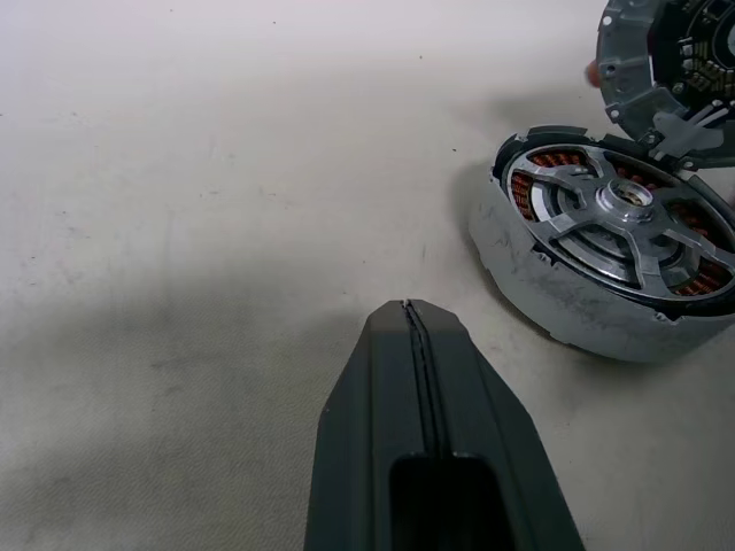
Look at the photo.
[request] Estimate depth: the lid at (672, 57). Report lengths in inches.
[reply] 5.7 in.
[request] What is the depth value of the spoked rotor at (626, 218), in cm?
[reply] 14.0 cm.
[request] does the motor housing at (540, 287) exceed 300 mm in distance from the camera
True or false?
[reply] False.
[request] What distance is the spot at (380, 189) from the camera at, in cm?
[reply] 17.2 cm.
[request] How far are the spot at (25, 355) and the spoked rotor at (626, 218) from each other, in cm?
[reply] 17.4 cm.
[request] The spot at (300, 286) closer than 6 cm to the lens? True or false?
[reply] False.
